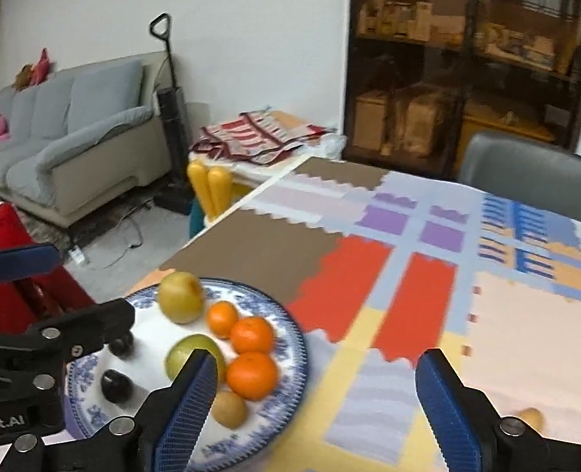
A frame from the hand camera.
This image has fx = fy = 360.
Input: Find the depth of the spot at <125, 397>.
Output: 0.25 m.
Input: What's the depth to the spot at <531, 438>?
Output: 0.06 m.
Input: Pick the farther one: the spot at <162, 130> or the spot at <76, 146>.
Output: The spot at <162, 130>.
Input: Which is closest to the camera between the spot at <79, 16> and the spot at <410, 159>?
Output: The spot at <410, 159>.
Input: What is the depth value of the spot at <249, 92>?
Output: 1.75 m.
